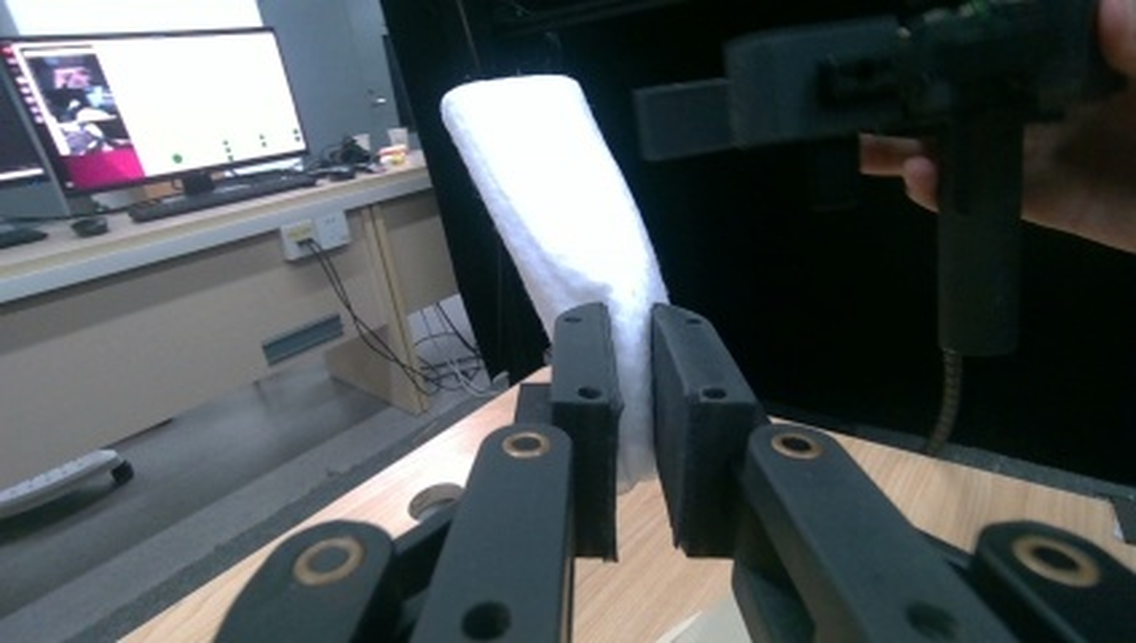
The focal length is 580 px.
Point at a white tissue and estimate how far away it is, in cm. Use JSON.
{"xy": [545, 175], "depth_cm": 10.0}
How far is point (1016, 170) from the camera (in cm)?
19.8
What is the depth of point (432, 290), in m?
1.650
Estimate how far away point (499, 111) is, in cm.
10.3
